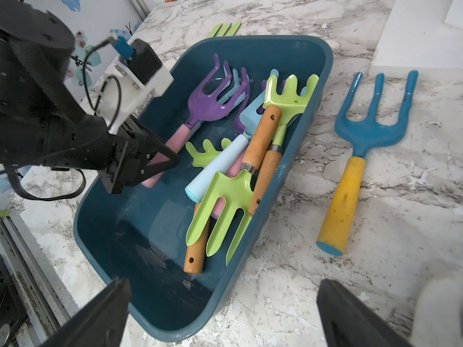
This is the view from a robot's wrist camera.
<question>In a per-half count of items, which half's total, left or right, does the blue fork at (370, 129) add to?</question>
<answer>Right.</answer>
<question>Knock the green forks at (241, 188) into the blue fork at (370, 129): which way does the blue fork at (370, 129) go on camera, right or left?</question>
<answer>Right.</answer>
